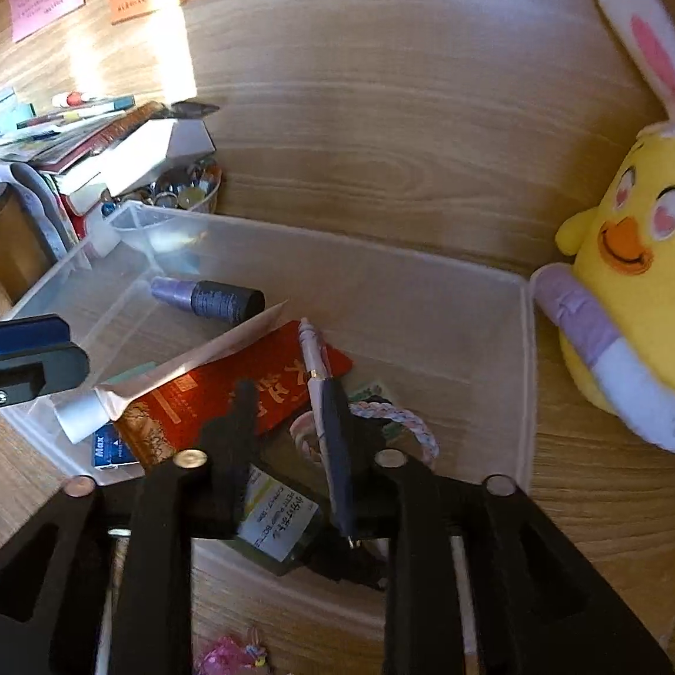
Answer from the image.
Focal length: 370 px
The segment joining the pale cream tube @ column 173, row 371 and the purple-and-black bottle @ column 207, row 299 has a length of 6.1 centimeters.
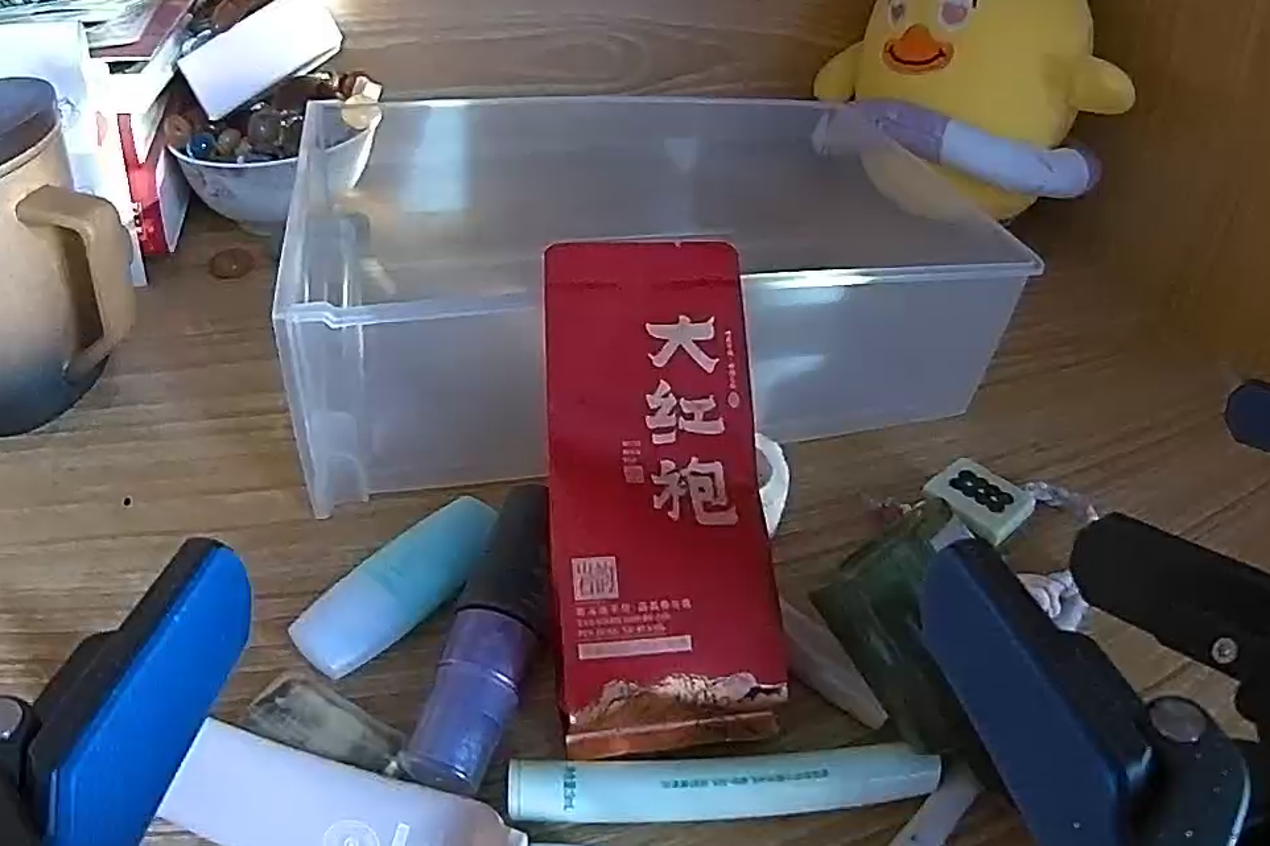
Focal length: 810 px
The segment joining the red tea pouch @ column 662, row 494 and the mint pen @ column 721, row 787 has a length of 7.3 centimeters.
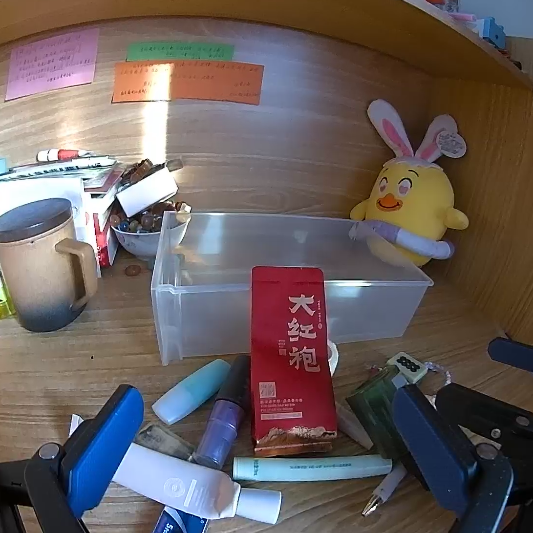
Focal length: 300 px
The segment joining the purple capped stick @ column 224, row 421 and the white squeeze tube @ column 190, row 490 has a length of 5.2 centimeters.
